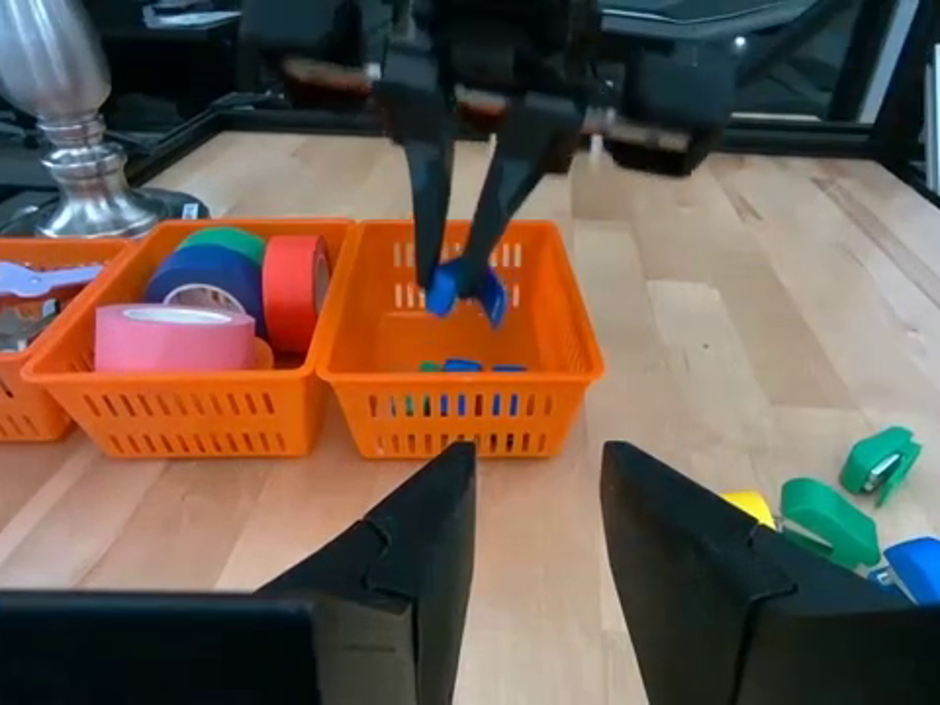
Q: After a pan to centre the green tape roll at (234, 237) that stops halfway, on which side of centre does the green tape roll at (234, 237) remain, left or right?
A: left
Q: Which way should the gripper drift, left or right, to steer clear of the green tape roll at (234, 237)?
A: right
